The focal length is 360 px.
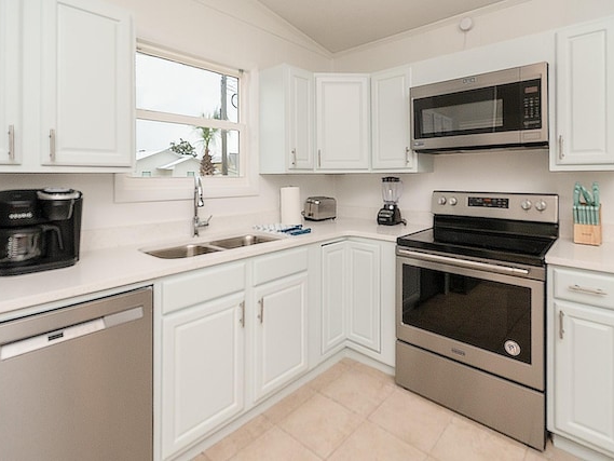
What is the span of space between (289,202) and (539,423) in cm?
197

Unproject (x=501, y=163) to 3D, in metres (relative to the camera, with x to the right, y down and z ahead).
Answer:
(1.32, -0.45, 2.41)

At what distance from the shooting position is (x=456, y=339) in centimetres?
199

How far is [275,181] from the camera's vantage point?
2.90 metres

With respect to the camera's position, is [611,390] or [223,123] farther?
[223,123]

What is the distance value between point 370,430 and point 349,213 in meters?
1.89

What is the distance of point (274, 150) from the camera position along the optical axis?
2654 millimetres

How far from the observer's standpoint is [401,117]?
8.34 feet

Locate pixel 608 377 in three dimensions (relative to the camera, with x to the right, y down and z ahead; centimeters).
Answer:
(132, 64, 154)

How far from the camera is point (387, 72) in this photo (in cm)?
258

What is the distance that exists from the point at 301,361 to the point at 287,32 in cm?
251

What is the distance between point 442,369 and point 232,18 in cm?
266

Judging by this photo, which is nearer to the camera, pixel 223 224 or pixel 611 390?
pixel 611 390

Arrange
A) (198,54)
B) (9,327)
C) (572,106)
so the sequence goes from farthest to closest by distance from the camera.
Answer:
(198,54) > (572,106) > (9,327)

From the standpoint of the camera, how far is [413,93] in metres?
2.38

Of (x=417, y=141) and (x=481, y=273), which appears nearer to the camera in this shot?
(x=481, y=273)

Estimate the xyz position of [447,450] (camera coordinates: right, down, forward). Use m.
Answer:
(0.69, 1.08, 1.74)

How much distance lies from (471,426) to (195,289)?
63.5 inches

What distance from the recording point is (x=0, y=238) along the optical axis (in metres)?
1.38

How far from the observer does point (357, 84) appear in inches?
106

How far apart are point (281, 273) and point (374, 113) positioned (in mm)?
1439

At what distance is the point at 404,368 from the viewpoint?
7.34ft

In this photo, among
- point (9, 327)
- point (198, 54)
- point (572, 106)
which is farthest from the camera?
point (198, 54)
